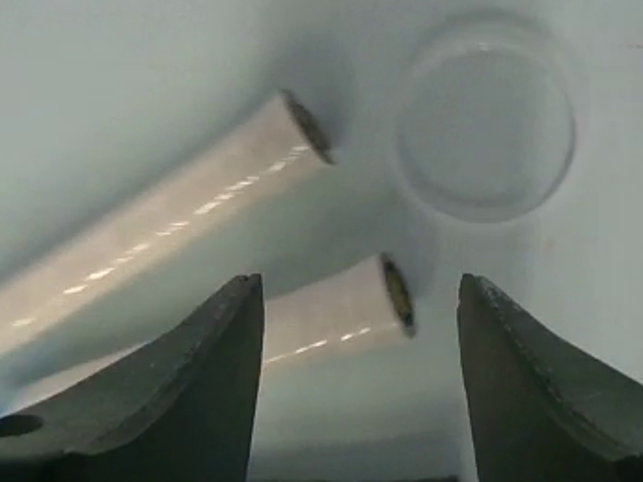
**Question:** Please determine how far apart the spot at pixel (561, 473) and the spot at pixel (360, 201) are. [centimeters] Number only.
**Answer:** 19.5

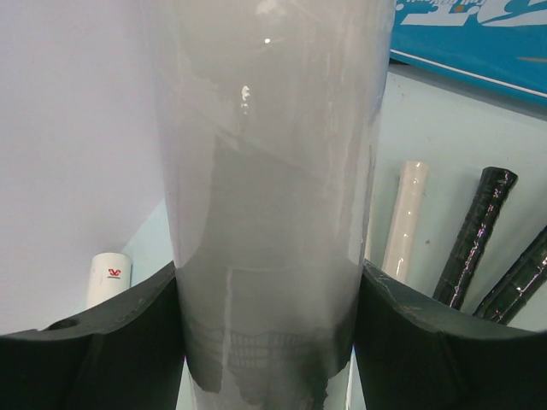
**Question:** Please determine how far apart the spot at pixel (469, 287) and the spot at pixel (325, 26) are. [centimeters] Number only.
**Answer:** 32.6

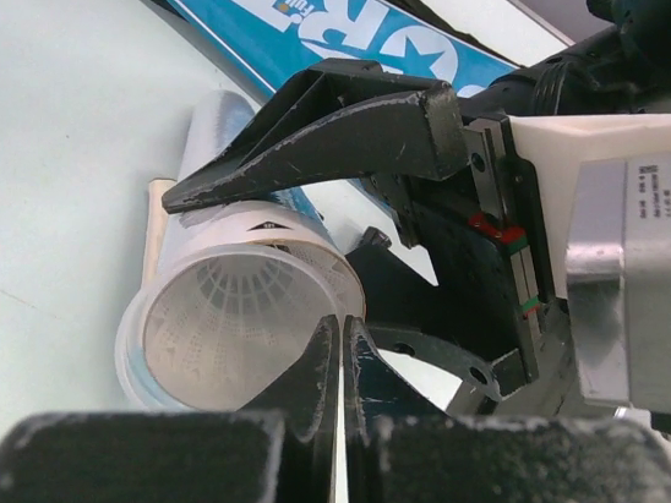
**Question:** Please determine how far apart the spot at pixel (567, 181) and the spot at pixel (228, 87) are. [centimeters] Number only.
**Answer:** 47.9

